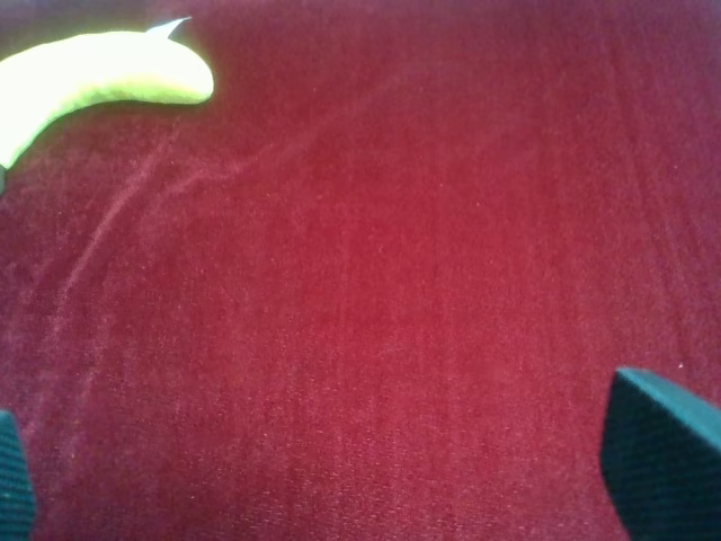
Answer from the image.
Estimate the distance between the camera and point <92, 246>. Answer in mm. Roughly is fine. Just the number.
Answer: 445
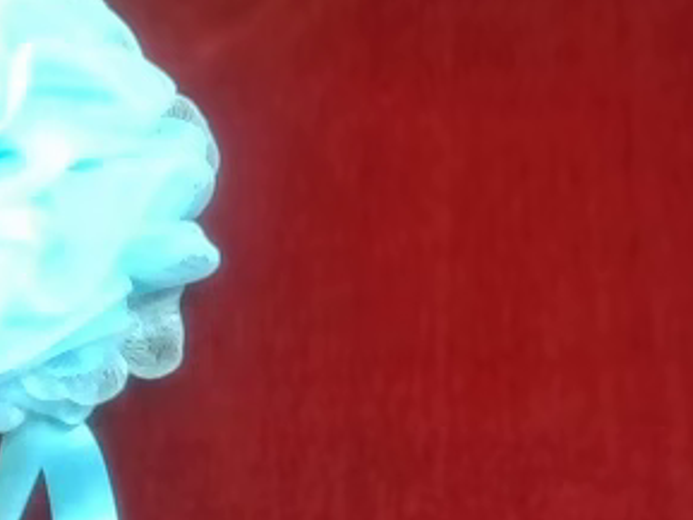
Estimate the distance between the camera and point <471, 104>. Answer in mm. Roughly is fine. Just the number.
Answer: 458
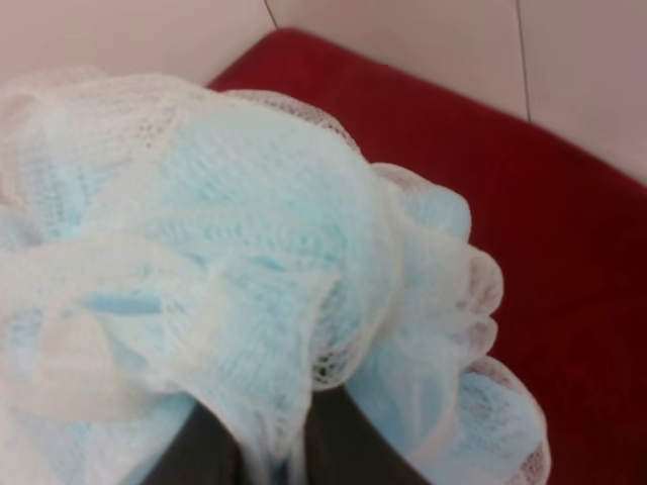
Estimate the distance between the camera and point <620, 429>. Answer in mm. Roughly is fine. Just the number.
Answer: 374
